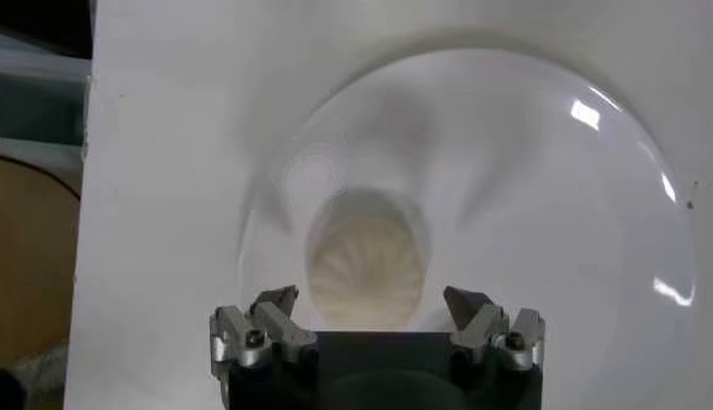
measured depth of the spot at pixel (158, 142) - 10.3 in.
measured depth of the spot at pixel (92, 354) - 10.6 in.
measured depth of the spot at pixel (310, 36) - 10.4 in.
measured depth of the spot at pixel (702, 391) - 11.4 in.
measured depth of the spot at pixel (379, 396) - 5.0 in.
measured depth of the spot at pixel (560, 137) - 10.4 in.
